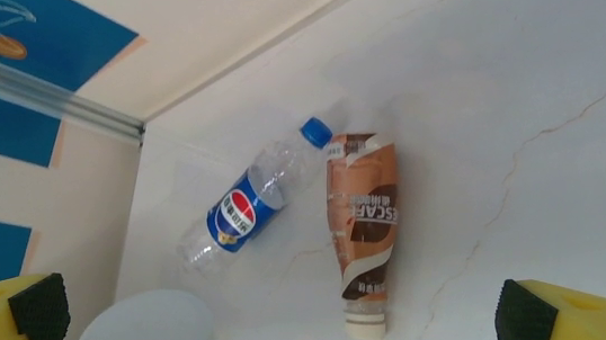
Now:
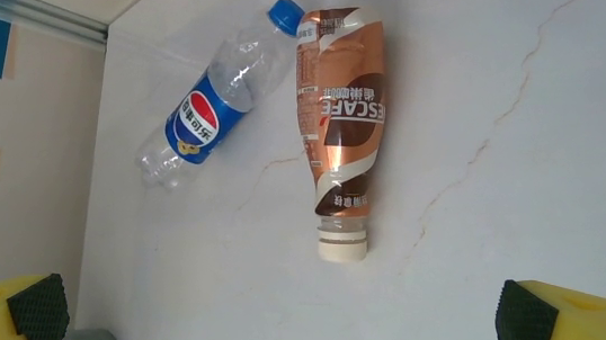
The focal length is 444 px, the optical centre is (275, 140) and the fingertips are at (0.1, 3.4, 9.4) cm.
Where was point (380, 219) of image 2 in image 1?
[396, 306]
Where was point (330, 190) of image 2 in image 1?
[355, 278]
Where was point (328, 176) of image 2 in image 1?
[353, 266]
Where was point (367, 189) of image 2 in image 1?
[385, 279]
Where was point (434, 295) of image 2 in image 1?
out of view
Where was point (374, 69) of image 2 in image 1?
[389, 181]
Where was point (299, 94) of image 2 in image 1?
[329, 198]
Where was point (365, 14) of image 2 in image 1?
[381, 138]
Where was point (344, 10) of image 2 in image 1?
[365, 135]
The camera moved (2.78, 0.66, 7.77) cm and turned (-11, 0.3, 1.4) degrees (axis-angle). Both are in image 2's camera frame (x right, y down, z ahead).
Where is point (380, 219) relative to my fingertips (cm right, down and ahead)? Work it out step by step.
Same point in image 1: (396, 306)
Lens distortion: small, but there's too little parallax to triangulate reliably
Estimated depth ≈ 29.9 cm
Right of the camera = (x - centre x) × depth / focal length = (380 - 275) × 29.9 / 444 = 7.1 cm
Down from the camera = (y - centre y) × depth / focal length = (219 - 140) × 29.9 / 444 = 5.3 cm
Offset = (right, down, depth) - fingertips = (7.1, 5.3, 29.9) - (0.1, 3.4, 9.4) = (7.0, 1.9, 20.5) cm
Between the fingers? no
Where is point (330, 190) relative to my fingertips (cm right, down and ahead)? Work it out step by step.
Same point in image 1: (355, 278)
Lens distortion: small
Without the rotation = (355, 278) rotated by (11, -0.3, -1.4) degrees = (352, 187)
Parallax in x = 352 - 330 = 22 px
Pixels from centre = 352 - 275 = 77 px
Depth = (focal length × move right - pixels from centre × move ahead) / parallax = (444 × 2.78 - 77 × 7.77) / 22 = (1234.32 - 598.29) / 22 = 636.03 / 22 = 28.9 cm
Right of the camera = (x - centre x) × depth / focal length = (330 - 275) × 28.9 / 444 = 3.6 cm
Down from the camera = (y - centre y) × depth / focal length = (190 - 140) × 28.9 / 444 = 3.3 cm
Offset = (right, down, depth) - fingertips = (3.6, 3.3, 28.9) - (0.1, 3.4, 9.4) = (3.5, -0.1, 19.5) cm
Between the fingers? no
